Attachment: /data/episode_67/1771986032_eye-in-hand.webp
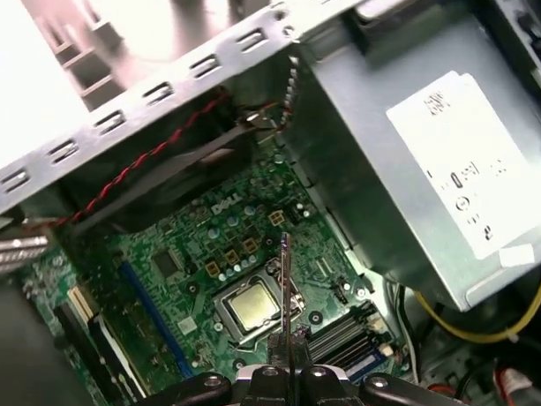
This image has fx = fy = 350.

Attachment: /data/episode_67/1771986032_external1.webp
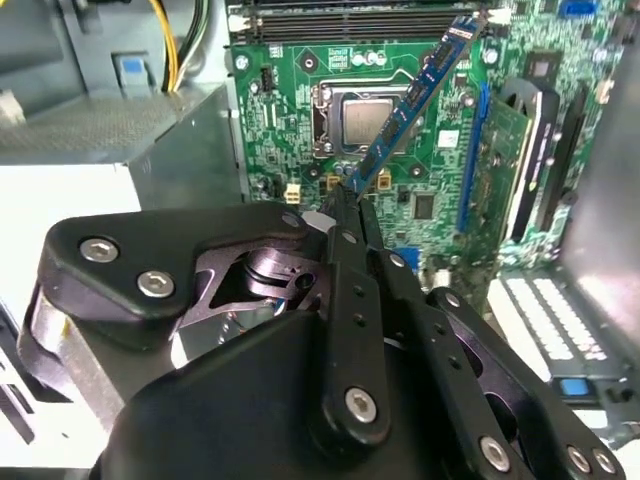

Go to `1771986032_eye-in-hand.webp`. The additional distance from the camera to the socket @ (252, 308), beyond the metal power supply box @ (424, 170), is 12.8 centimeters.
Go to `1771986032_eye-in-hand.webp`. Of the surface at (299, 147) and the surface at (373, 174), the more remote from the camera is the surface at (299, 147).
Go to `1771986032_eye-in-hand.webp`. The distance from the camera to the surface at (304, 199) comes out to 29.7 centimeters.
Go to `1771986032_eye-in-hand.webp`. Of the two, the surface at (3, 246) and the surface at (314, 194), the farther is the surface at (314, 194).
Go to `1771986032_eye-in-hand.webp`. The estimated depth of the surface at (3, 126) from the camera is 30.4 centimeters.
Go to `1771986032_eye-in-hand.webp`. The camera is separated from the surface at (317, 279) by 29.4 centimeters.
